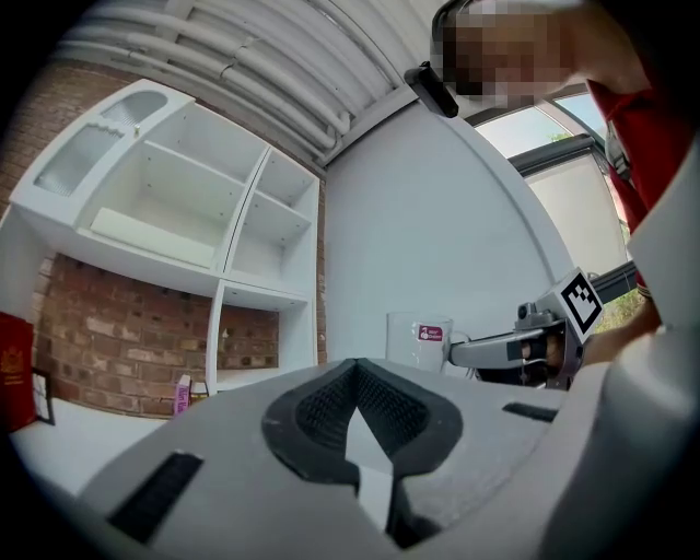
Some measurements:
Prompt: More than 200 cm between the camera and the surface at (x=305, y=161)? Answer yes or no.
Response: No

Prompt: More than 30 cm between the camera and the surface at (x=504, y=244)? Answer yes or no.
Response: Yes

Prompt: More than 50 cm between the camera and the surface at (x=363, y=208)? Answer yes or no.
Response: Yes

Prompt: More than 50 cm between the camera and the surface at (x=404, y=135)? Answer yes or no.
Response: Yes

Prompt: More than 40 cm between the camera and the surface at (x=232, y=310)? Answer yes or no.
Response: Yes

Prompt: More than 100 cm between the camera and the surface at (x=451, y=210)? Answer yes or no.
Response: No

